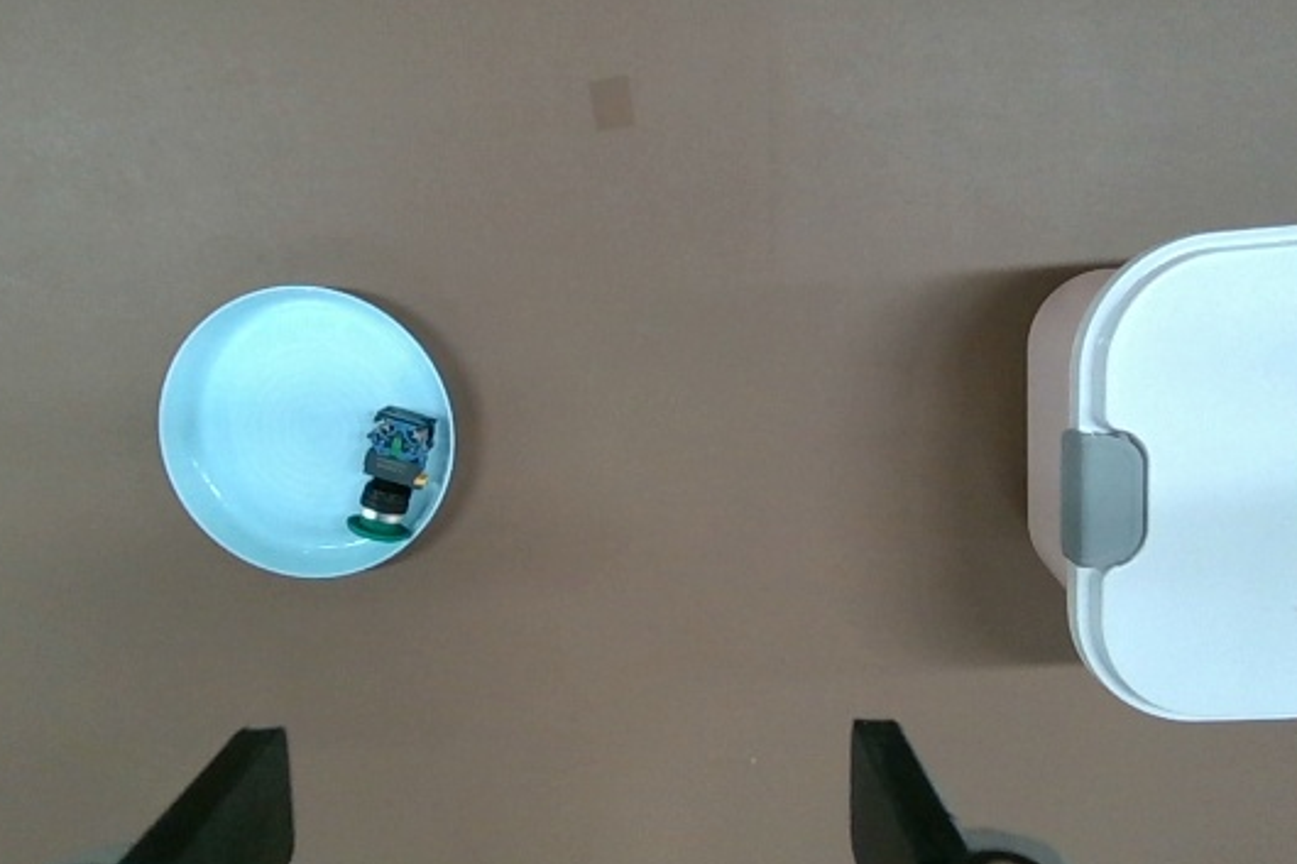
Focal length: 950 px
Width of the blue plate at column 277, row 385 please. Just about 0.19 m.
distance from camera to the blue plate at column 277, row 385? 0.60 m.
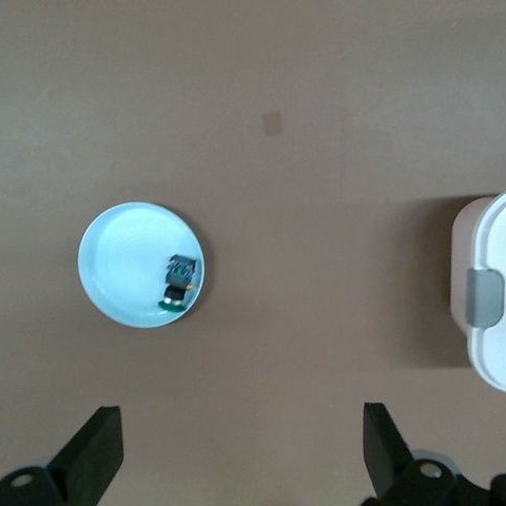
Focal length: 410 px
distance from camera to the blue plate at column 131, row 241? 0.60 m.
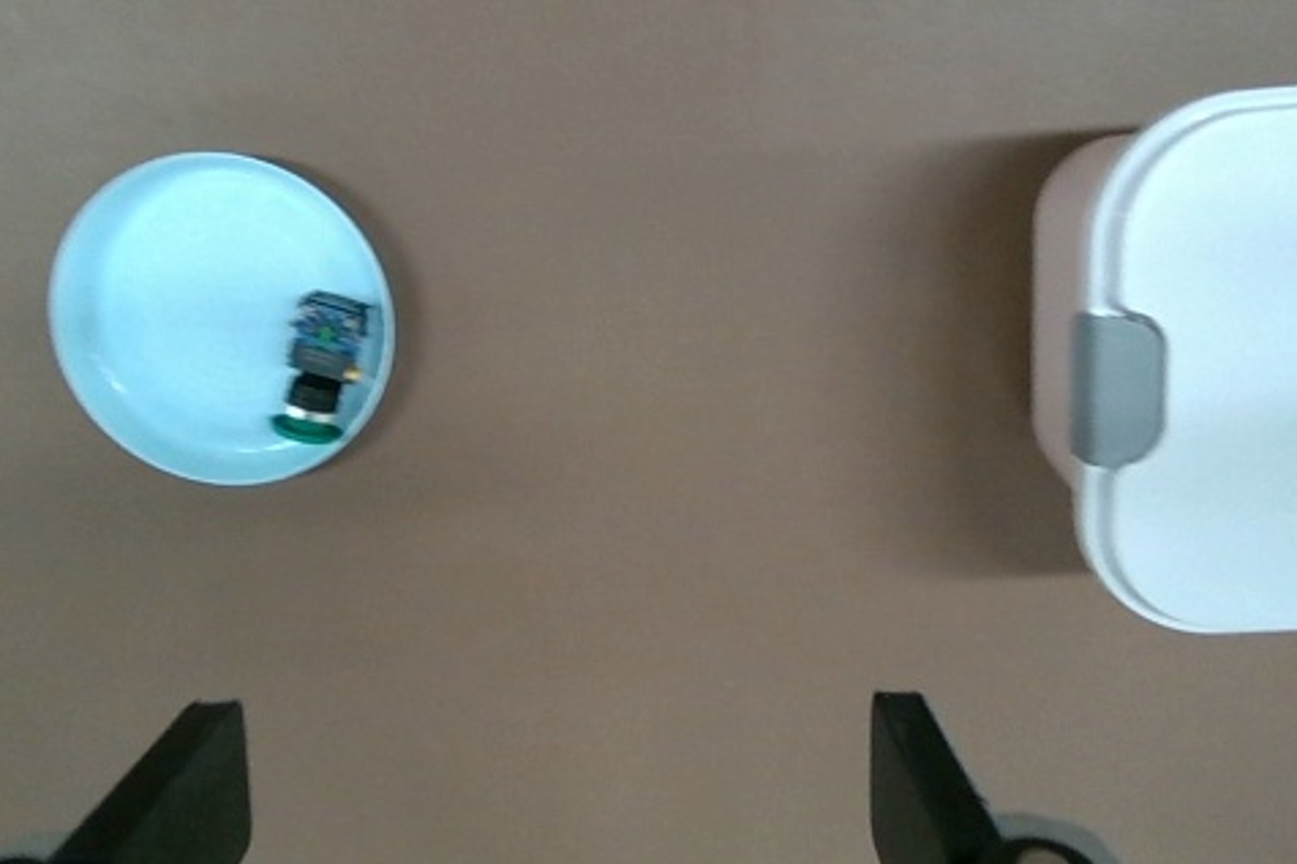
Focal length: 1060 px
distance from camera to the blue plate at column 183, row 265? 0.58 m.
